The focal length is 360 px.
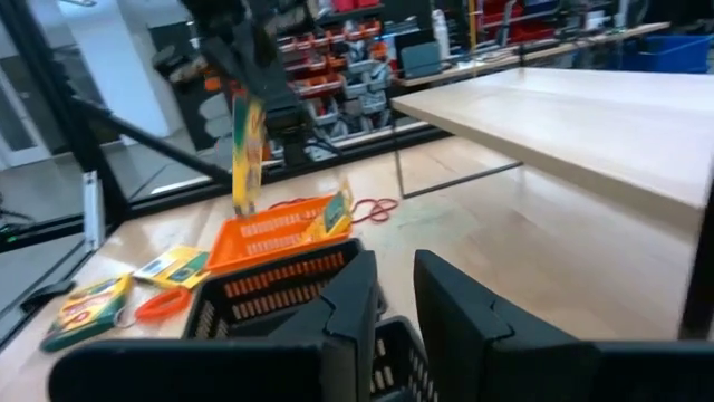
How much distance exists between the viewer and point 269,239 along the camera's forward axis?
454mm

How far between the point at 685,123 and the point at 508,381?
0.855 feet

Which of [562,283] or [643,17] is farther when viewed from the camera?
[643,17]

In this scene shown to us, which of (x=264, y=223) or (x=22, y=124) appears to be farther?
(x=22, y=124)

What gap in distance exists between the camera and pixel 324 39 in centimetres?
232.3

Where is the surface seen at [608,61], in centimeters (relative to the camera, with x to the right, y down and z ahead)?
(188.3, -107.3, 267.0)

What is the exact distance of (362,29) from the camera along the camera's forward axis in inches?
91.28

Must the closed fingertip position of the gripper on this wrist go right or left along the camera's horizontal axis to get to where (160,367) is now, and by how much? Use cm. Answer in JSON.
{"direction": "left", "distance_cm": 3.0}

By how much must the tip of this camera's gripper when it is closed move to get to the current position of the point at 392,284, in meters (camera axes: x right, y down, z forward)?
(0.026, 0.062, 0.263)

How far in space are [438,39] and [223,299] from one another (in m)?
2.279

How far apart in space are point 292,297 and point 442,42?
2270 mm

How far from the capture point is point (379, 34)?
7.661 feet

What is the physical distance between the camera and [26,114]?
3.349 m

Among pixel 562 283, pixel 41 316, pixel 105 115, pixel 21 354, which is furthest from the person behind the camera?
pixel 105 115

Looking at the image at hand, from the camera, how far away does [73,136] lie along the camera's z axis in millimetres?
637

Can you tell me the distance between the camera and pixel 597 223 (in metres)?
0.394

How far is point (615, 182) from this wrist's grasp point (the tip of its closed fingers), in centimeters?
13.6

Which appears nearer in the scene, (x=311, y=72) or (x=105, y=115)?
(x=105, y=115)

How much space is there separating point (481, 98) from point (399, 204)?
0.653 feet

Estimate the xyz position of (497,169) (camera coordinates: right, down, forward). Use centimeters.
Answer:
(22.5, -5.9, 57.8)

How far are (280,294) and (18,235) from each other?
68.9 cm

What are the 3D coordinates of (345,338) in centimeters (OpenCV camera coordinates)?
(-0.2, 2.1, 5.7)

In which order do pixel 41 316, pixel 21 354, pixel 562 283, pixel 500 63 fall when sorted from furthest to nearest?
pixel 500 63
pixel 41 316
pixel 21 354
pixel 562 283

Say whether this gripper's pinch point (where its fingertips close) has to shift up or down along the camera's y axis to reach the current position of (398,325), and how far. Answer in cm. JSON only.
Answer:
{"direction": "down", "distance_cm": 6.2}

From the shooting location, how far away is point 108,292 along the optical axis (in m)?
0.443

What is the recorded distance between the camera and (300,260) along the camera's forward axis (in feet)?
1.149
